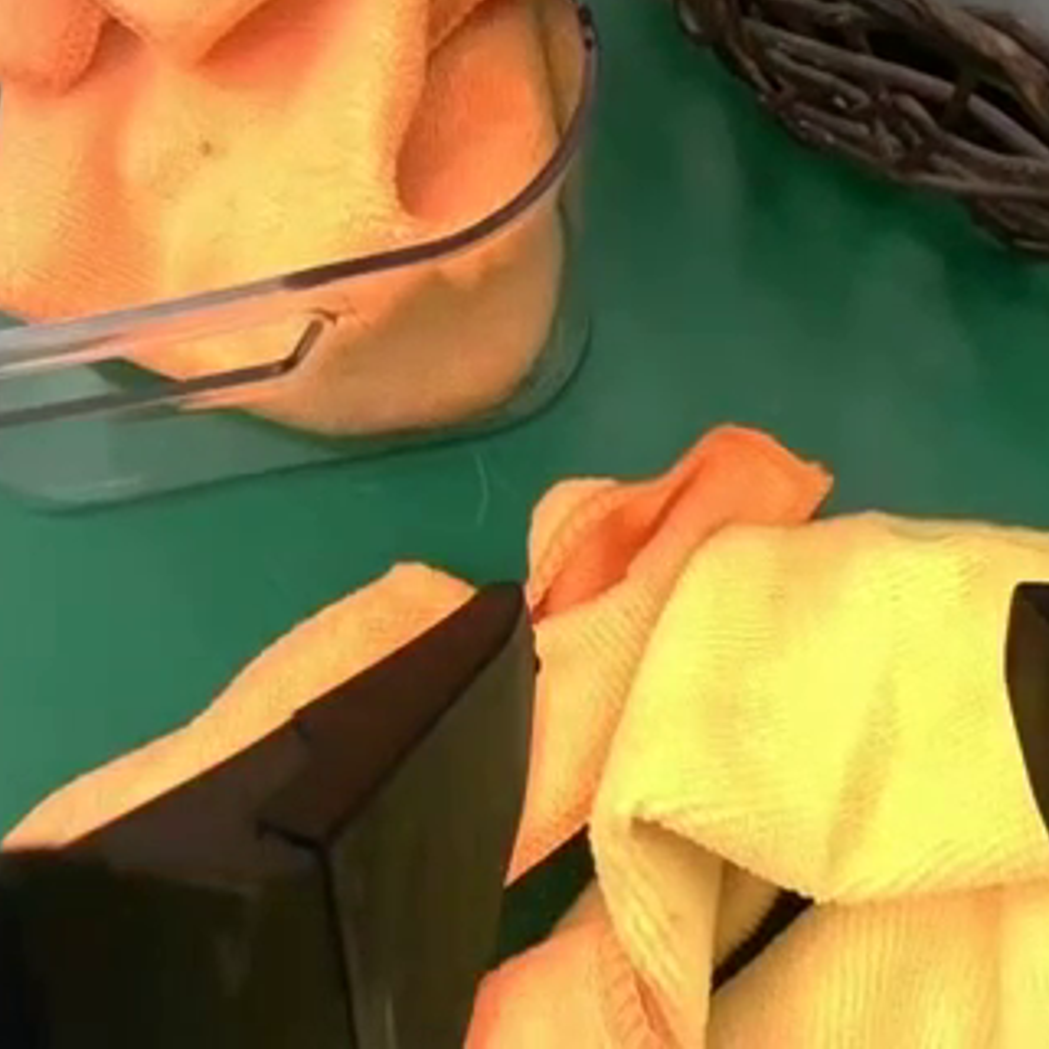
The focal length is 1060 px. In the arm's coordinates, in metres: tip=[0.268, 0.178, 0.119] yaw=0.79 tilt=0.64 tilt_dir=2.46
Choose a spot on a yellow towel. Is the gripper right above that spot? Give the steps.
Yellow towel: pixel (851, 687)
Where the gripper would land: (772, 687)
Gap right in the image ≈ 0.014 m
Gap up in the image ≈ 0.000 m
Image right, in the arm's axes = (cos(yaw), sin(yaw)) = (cos(0.79), sin(0.79)) = (0.704, 0.710)
Image up, in the arm's axes = (-sin(yaw), cos(yaw)) = (-0.710, 0.704)
Move = gap right * image right + gap up * image up = 0.014 * (0.704, 0.710) + 0.000 * (-0.710, 0.704) = (0.010, 0.010) m
New position = tip + move = (0.268, 0.178) + (0.010, 0.010) = (0.278, 0.188) m
Distance to move = sqrt(0.010^2 + 0.010^2) = 0.014 m
Lined up (within 0.02 m)? 0.014 < 0.02, so yes
